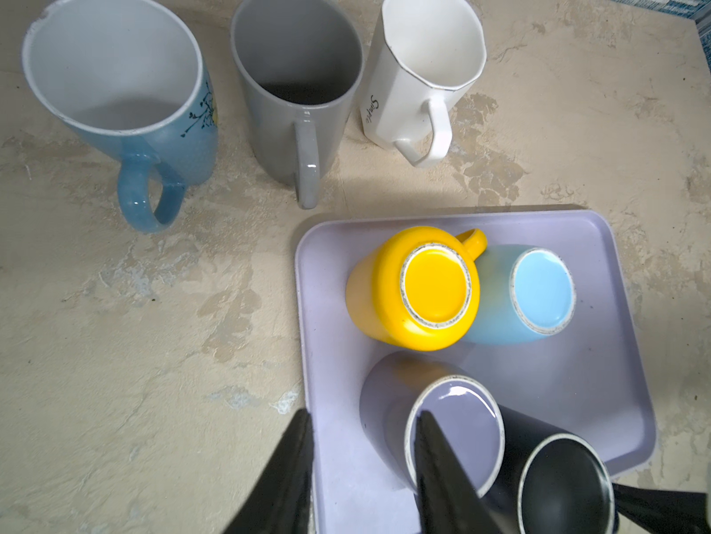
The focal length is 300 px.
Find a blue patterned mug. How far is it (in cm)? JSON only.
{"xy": [117, 92], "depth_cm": 21.0}
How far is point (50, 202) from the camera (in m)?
0.229
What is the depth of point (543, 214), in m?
0.348
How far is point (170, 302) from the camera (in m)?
0.240
